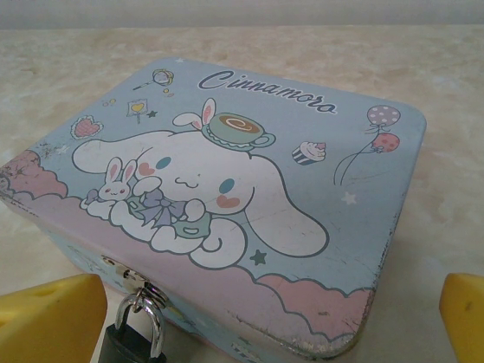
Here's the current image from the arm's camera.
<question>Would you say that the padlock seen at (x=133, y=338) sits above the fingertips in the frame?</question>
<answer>no</answer>
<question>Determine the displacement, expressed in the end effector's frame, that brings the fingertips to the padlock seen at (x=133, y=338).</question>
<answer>2.4 in to the left, 2.4 in down, 1.2 in forward</answer>
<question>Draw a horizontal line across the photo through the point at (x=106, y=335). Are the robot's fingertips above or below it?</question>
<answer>above</answer>
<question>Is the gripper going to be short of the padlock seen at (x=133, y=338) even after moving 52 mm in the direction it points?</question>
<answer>no</answer>
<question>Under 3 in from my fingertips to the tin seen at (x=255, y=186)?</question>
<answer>yes</answer>
